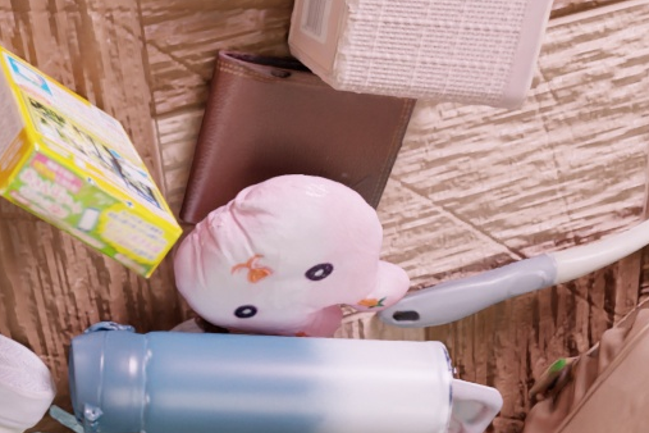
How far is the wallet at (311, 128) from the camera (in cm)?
68.4
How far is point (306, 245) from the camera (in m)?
0.666
